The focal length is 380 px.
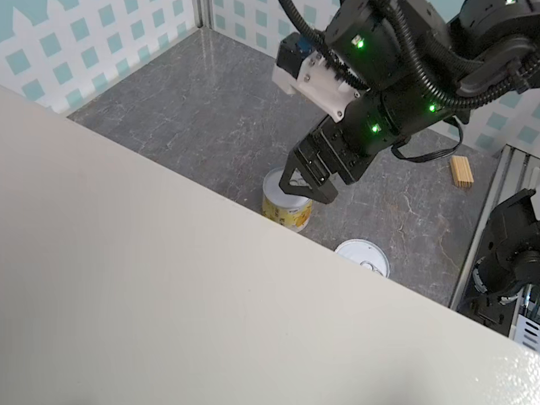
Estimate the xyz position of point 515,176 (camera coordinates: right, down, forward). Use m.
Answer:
(0.454, -0.044, 0.671)

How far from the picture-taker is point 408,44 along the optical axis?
0.277 meters

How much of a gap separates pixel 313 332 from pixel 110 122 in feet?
2.246

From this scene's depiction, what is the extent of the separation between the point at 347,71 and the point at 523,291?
1.379 feet

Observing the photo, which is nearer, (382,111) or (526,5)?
(526,5)

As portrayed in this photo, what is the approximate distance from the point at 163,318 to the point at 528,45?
0.288 meters

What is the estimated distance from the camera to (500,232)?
0.467 meters

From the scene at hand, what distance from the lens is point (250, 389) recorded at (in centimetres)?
12.0

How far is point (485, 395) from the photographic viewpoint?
11.9 centimetres

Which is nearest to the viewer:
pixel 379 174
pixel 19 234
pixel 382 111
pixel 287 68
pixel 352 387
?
pixel 352 387

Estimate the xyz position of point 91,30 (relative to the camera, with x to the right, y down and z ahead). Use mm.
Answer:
(-319, -290, 748)

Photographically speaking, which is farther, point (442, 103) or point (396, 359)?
point (442, 103)

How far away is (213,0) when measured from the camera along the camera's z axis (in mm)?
934

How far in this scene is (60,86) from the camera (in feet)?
2.431

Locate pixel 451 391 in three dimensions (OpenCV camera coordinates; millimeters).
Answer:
(61, 59, 120)

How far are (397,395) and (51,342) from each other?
0.374 ft

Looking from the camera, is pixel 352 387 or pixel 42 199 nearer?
pixel 352 387

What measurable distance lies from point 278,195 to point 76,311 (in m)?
0.421

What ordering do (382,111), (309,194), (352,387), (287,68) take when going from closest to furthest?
(352,387) → (382,111) → (287,68) → (309,194)

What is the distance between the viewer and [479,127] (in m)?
0.738

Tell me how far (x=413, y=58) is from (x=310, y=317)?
22.2 cm

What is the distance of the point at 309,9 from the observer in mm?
801

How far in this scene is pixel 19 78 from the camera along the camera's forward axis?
67.6 centimetres
